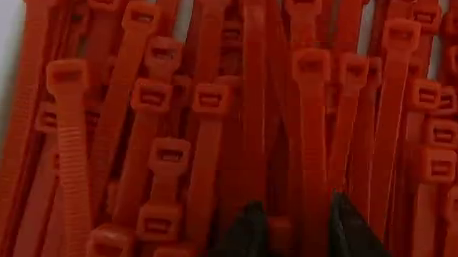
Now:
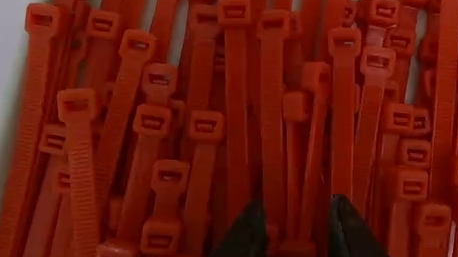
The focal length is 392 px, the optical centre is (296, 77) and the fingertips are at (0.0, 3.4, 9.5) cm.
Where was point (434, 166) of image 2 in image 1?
out of view
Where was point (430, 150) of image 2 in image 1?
out of view
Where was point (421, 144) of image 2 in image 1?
[448, 123]
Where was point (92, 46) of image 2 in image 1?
[93, 20]
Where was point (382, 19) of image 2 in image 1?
out of view
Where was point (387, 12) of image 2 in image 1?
out of view
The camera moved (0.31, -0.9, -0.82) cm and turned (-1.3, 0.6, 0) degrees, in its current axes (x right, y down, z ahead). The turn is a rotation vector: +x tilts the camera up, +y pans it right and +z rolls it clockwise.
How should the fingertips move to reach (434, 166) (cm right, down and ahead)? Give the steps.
Same point in image 1: out of view, so can't triangulate
Depth ~ 10.8 cm
Right of the camera = (x - centre x) * depth / focal length = (434 - 296) * 10.8 / 392 = 3.8 cm
Down from the camera = (y - centre y) * depth / focal length = (166 - 77) * 10.8 / 392 = 2.5 cm
Offset = (right, down, depth) - fingertips = (3.8, 2.5, 10.8) - (0.0, 3.4, 9.5) = (3.8, -0.9, 1.3) cm
Between the fingers? no
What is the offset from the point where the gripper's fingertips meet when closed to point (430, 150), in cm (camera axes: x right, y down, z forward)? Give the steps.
Same point in image 1: out of view, so can't triangulate
Depth ~ 10.9 cm
Right of the camera = (x - centre x) * depth / focal length = (430 - 296) * 10.9 / 392 = 3.7 cm
Down from the camera = (y - centre y) * depth / focal length = (150 - 77) * 10.9 / 392 = 2.0 cm
Offset = (right, down, depth) - fingertips = (3.7, 2.0, 10.9) - (0.0, 3.4, 9.5) = (3.7, -1.4, 1.4) cm
Between the fingers? no
